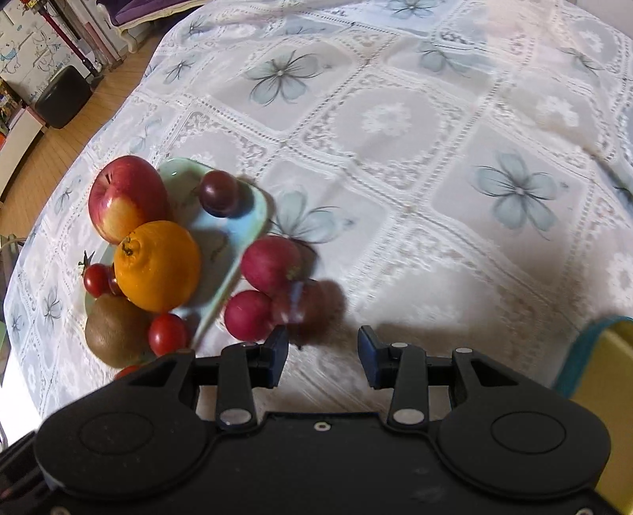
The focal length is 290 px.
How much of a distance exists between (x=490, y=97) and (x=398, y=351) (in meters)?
0.255

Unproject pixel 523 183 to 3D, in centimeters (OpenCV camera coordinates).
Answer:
(15.2, -5.9, 18.2)

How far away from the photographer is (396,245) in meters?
0.187

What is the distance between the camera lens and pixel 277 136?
0.784 ft

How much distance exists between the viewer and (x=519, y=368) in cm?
14.5

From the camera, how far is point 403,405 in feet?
0.201

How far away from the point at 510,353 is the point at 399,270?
0.299 ft

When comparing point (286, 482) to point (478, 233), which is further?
point (478, 233)

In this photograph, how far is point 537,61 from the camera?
0.608ft

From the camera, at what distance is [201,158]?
24.9 centimetres

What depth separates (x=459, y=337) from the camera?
0.526 feet

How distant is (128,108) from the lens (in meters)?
0.346

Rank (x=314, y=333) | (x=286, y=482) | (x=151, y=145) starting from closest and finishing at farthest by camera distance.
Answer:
(x=286, y=482) → (x=314, y=333) → (x=151, y=145)

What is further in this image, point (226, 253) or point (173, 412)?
point (226, 253)

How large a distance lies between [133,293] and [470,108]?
0.309m

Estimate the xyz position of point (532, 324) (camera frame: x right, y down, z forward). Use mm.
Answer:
(134, 41, 151)

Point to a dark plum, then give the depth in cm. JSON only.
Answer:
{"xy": [307, 305], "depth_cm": 16.7}

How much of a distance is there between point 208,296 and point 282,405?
0.096 meters

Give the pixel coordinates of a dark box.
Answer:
[63,101]

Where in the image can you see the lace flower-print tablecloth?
[396,139]
